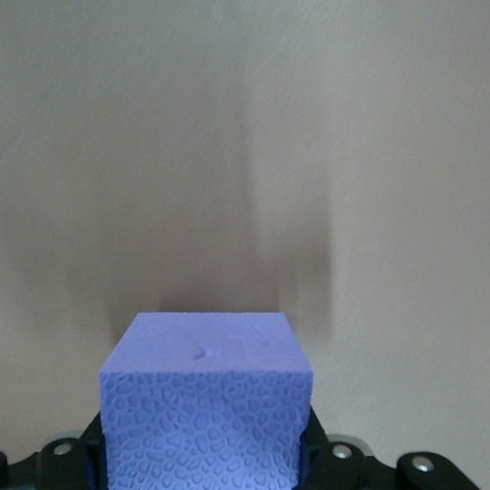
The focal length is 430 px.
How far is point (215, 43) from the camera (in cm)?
16.6
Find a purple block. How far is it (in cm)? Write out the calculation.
Position in the image: (205, 391)
Edge pixels: (102, 417), (307, 417)
Size in the image = 307 - 102 = 205 px
Physical size ~ 5.8 cm
Distance from the camera = focal length * physical size / size in the image = 430 * 5.8 / 205 = 12.2 cm
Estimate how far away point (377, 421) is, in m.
0.190
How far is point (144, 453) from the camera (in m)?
0.119
